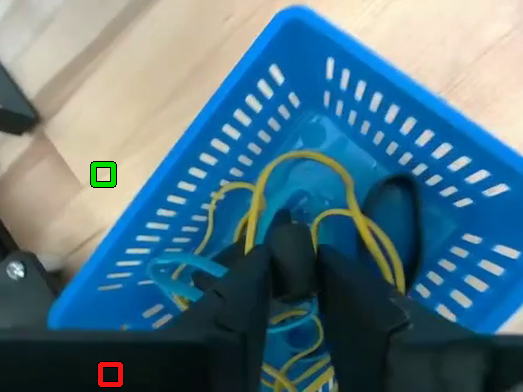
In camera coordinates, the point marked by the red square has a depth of 3.6cm.
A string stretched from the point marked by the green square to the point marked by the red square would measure 18.2cm.
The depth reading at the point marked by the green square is 19.9cm.
